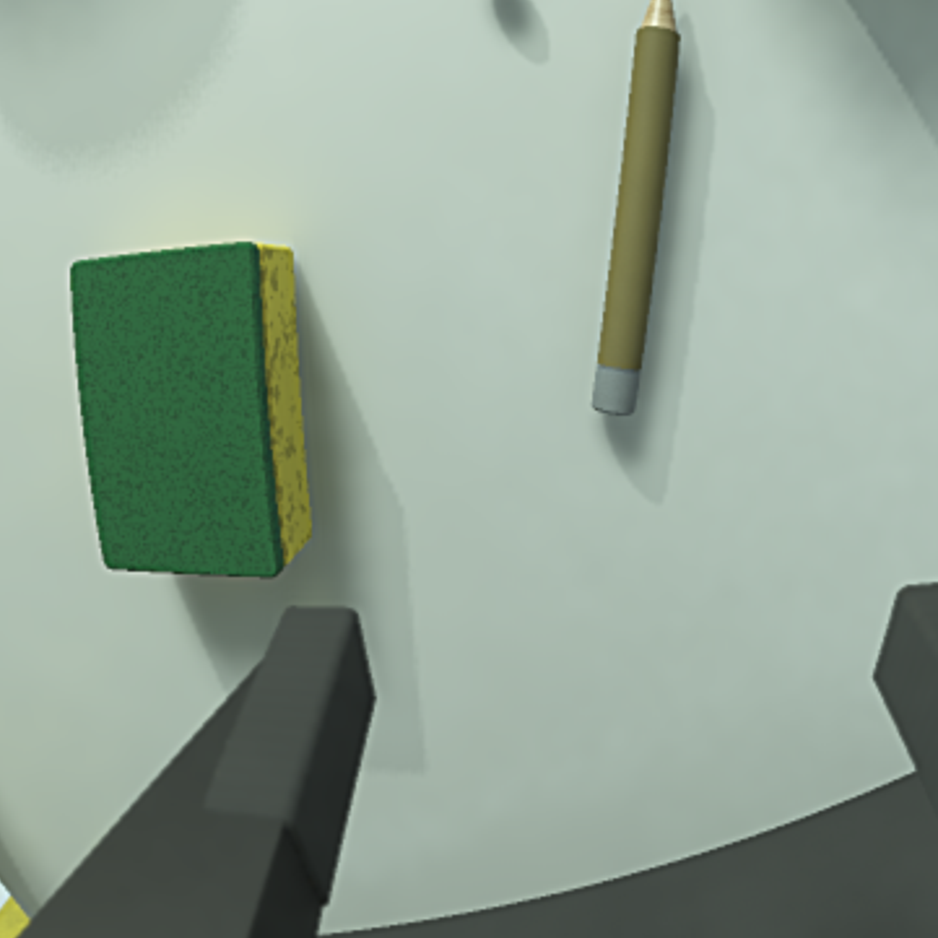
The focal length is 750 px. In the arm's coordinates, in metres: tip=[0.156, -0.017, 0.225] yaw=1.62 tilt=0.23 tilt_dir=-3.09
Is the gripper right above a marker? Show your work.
Marker: at (637, 206)
Where the gripper would land: (581, 427)
Gap right in the image ≈ 0.017 m
Gap up in the image ≈ 0.065 m
Image right, in the arm's axes = (cos(yaw), sin(yaw)) = (cos(1.62), sin(1.62)) = (-0.049, 0.999)
Image up, in the arm's axes = (-sin(yaw), cos(yaw)) = (-0.999, -0.049)
Move = gap right × image right + gap up × image up = 0.017 × (-0.049, 0.999) + 0.065 × (-0.999, -0.049) = (-0.066, 0.014) m
Target = tip + move = (0.156, -0.017) + (-0.066, 0.014) = (0.090, -0.003) m
Length of the move = √((-0.066)² + 0.014²) = 0.067 m
Lined up (within 0.02 m)? 0.067 ≥ 0.02, so no
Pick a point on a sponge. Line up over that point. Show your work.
Sponge: at (193, 409)
Where the gripper would land: (581, 427)
Gap right in the image ≈ -0.108 m
Gap up in the image ≈ 0.015 m
Image right, in the arm's axes = (cos(yaw), sin(yaw)) = (cos(1.62), sin(1.62)) = (-0.049, 0.999)
Image up, in the arm's axes = (-sin(yaw), cos(yaw)) = (-0.999, -0.049)
Move = gap right × image right + gap up × image up = -0.108 × (-0.049, 0.999) + 0.015 × (-0.999, -0.049) = (-0.010, -0.109) m
Target = tip + move = (0.156, -0.017) + (-0.010, -0.109) = (0.146, -0.126) m
Length of the move = √((-0.010)² + (-0.109)²) = 0.109 m
Lined up to begin with (within 0.02 m)? 0.109 ≥ 0.02, so no
